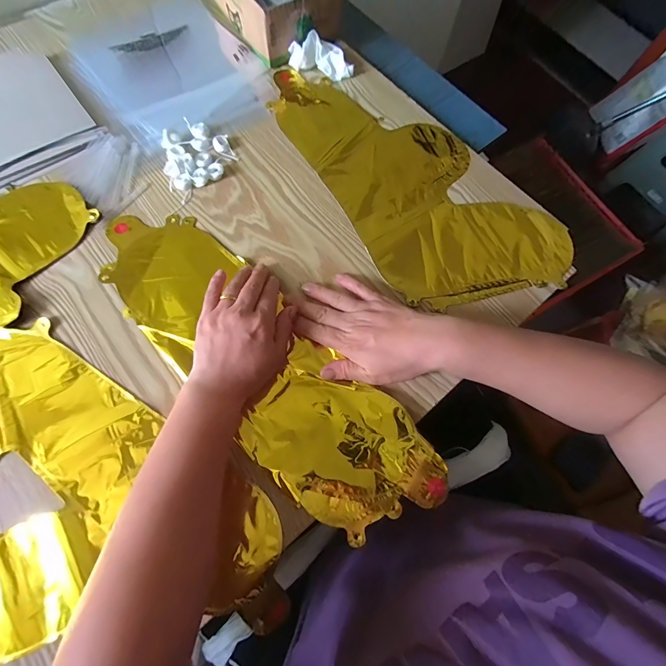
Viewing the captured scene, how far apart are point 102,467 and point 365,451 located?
0.25 m

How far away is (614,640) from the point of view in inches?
6.95

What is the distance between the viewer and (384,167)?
1.457 feet

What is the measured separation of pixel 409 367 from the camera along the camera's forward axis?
30.9cm

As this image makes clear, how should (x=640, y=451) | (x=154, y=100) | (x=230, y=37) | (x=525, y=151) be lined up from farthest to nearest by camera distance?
(x=525, y=151) > (x=230, y=37) > (x=154, y=100) > (x=640, y=451)

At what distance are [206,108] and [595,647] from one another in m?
0.64

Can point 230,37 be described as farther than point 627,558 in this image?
Yes

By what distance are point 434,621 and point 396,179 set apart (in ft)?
1.48

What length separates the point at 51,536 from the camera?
295 mm

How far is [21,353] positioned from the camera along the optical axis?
0.34 meters

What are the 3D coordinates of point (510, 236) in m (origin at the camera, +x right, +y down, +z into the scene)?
(0.220, -0.120, 0.414)

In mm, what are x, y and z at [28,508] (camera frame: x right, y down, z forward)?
(-273, 158, 298)

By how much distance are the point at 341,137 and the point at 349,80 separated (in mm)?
113

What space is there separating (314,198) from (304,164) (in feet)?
0.19

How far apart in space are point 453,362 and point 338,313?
0.12 metres

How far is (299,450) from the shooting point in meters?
0.32

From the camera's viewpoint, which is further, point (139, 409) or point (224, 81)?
point (224, 81)

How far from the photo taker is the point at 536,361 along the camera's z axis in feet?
0.94

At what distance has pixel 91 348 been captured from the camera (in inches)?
13.71

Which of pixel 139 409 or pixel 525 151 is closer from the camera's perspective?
pixel 139 409

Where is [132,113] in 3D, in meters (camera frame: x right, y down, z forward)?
(-0.270, -0.295, 0.448)

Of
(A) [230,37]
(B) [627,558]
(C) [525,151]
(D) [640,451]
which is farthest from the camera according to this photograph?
(C) [525,151]

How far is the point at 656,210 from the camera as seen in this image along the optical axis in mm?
1456
